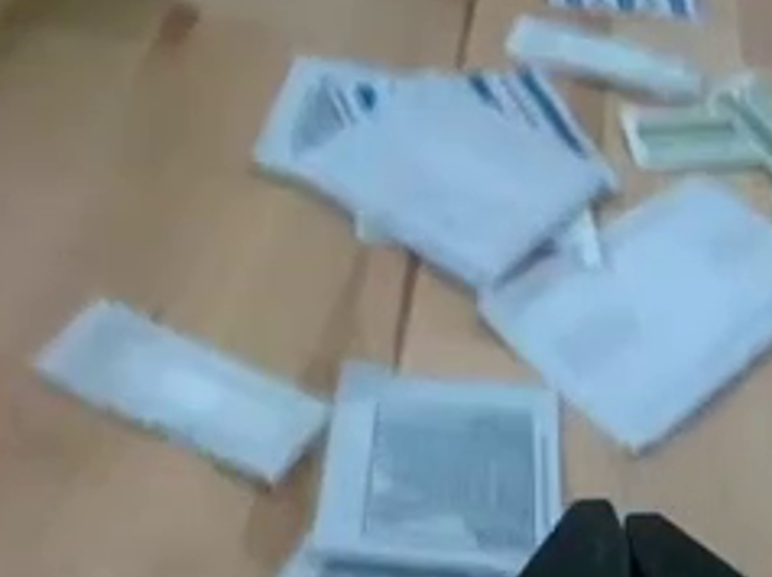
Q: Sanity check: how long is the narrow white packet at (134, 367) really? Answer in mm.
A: 60
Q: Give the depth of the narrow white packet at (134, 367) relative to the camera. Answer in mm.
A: 225
